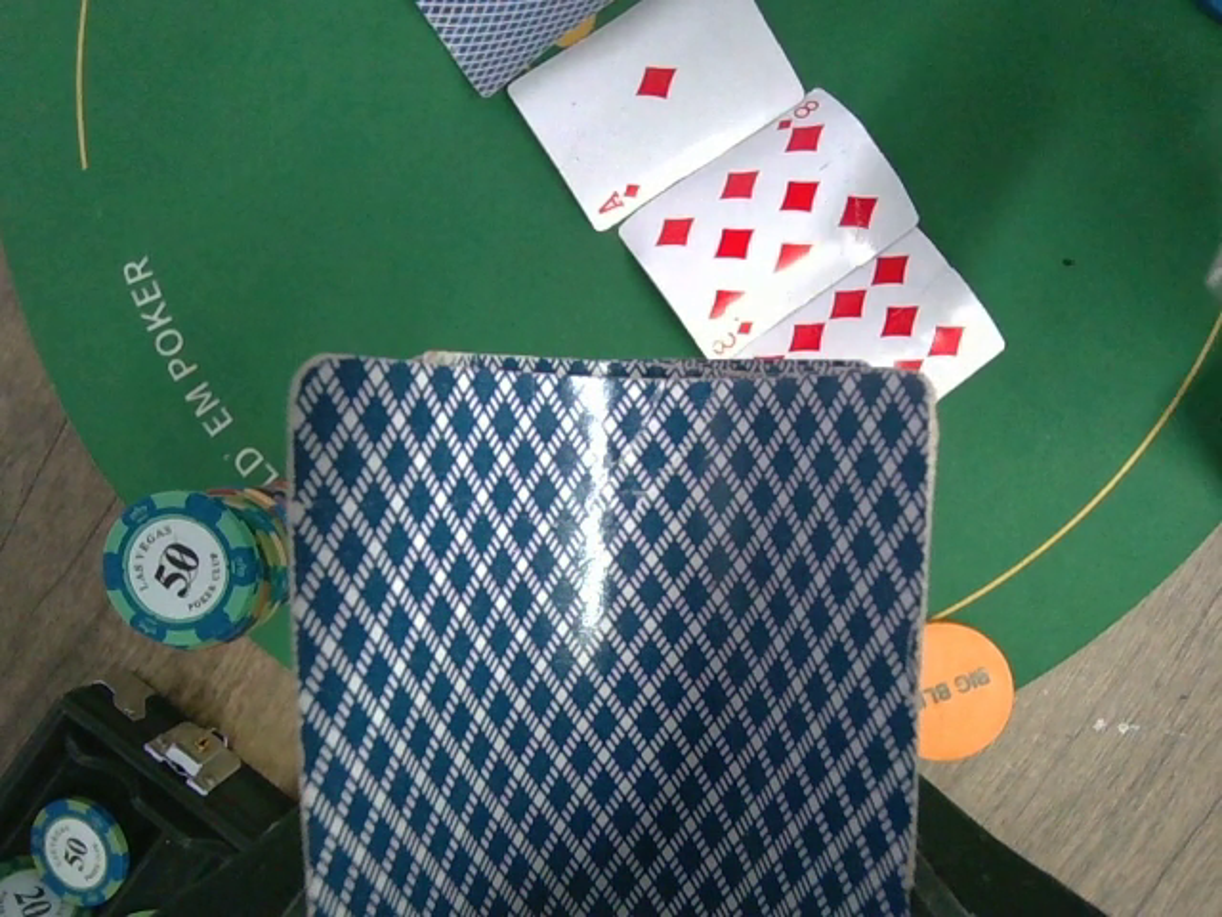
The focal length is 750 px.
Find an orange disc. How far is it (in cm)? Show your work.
Position in the image: (965, 669)
Edge pixels: (965, 756), (970, 628)
Size in the image = sqrt((970 - 965)^2 + (756 - 628)^2) = 128 px
Physical size: about 4.5 cm
Depth = focal length * physical size / size in the image = 750 * 4.5 / 128 = 26.4 cm
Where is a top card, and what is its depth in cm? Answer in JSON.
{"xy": [676, 81], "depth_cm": 25.1}
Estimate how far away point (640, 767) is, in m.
0.06
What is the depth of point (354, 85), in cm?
26.5
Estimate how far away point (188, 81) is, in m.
0.27
